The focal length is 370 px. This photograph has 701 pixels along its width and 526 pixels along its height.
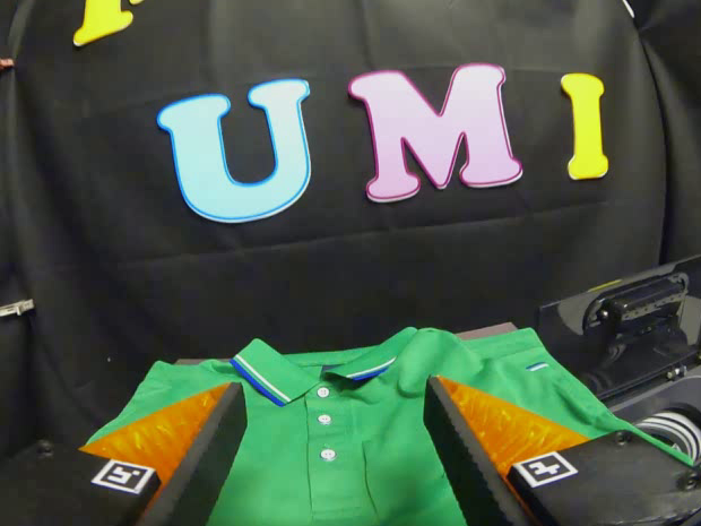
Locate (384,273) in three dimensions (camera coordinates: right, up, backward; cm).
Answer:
(7.3, -2.5, -78.4)

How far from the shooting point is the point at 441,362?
278 mm

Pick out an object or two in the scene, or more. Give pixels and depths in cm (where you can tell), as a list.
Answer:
- green polo shirt (338, 477): 19.1 cm
- washing machine (692, 421)
- collar (282, 372): 31.3 cm

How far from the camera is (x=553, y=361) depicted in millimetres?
258

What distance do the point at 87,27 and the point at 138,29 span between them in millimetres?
174

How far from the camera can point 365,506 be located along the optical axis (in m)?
0.164

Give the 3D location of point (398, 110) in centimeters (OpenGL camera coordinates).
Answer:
(10.4, 36.3, -70.9)

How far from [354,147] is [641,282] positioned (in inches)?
23.46

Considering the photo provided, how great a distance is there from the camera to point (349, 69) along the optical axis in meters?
0.679

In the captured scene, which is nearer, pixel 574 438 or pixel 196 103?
pixel 574 438

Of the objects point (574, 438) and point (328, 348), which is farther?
point (328, 348)

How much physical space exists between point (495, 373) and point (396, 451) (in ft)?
0.324

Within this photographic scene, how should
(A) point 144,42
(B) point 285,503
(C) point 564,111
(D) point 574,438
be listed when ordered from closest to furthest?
1. (D) point 574,438
2. (B) point 285,503
3. (A) point 144,42
4. (C) point 564,111

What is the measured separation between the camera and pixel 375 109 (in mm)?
705

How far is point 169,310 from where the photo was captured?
0.776 m

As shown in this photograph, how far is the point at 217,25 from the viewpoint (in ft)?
2.042

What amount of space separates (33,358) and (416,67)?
1310 mm

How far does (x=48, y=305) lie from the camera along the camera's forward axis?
732mm
